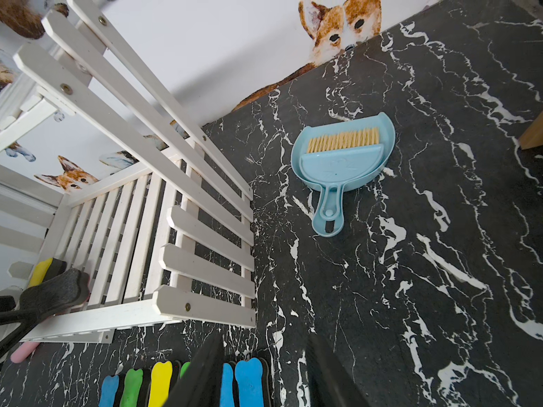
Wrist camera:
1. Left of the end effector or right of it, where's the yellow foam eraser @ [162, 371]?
Left.
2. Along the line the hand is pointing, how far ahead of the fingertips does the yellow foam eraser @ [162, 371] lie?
Around 13.7 cm.
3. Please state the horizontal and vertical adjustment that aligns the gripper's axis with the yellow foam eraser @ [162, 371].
14.5 cm to the left, then 24.4 cm down.
